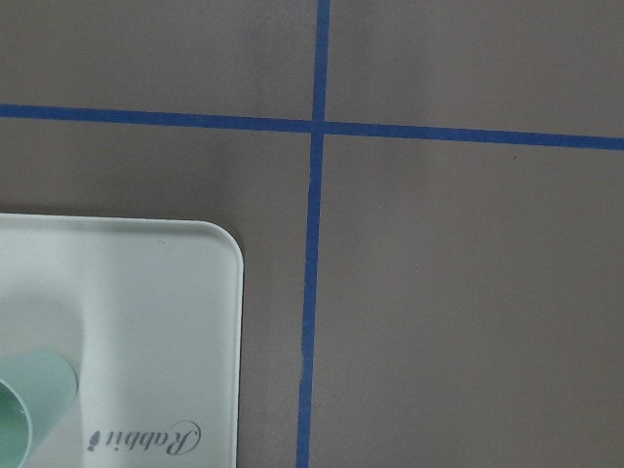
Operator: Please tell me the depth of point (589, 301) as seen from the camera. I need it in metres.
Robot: I'd estimate 0.375m.
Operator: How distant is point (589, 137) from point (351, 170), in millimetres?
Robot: Straight line: 201mm.
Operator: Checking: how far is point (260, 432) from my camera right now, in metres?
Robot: Looks like 0.364m.
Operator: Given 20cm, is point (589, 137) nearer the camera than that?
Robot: no
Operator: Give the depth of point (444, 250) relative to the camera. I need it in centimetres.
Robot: Estimated at 36.9cm.
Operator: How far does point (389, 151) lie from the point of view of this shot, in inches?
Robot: I'd estimate 14.4in.
